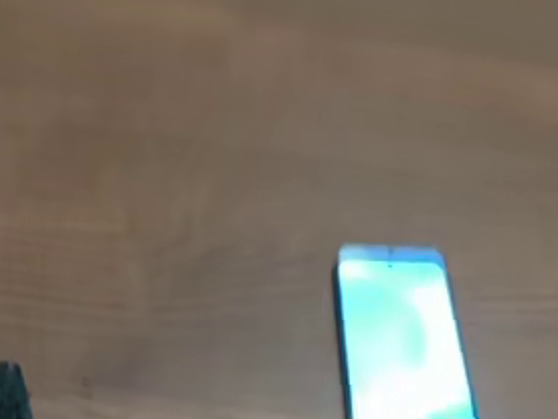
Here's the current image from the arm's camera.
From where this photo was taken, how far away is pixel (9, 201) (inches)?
17.7
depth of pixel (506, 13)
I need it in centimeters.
58.7
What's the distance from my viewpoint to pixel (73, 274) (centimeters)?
42.1
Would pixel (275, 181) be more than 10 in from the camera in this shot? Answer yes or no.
yes
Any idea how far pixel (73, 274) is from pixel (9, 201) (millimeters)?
74
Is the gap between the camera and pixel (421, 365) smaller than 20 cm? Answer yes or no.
no
